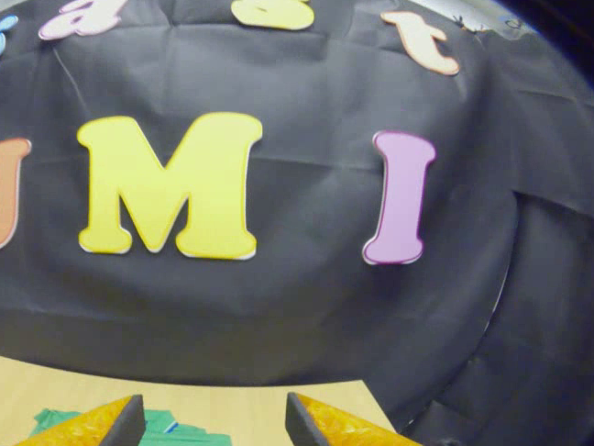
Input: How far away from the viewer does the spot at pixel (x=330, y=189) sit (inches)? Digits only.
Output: 22.6
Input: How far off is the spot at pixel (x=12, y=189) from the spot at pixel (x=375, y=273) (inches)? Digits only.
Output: 31.7
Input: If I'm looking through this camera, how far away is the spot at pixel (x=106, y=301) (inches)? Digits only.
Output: 18.5
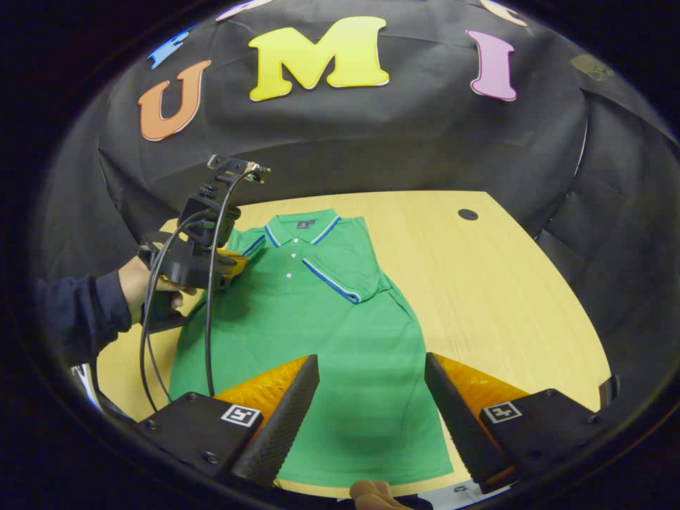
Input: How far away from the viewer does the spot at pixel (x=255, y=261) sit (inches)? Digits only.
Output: 17.3
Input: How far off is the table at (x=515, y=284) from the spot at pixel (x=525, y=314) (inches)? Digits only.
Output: 2.9
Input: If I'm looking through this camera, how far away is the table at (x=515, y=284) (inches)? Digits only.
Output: 12.8
